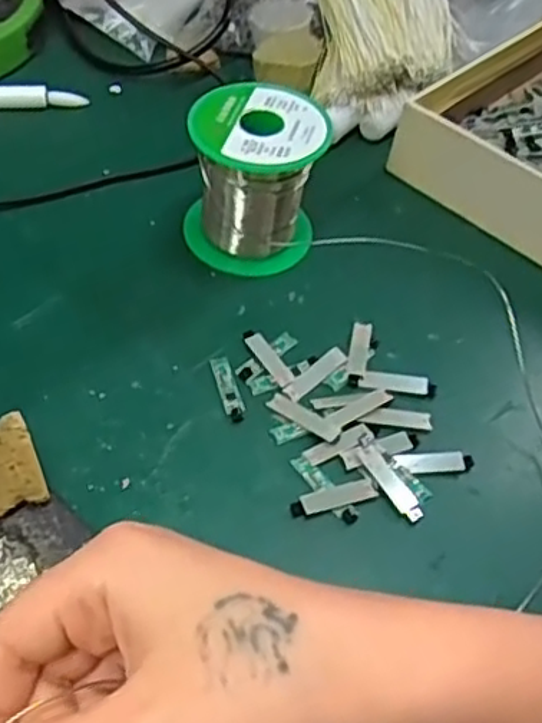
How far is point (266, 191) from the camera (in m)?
0.381
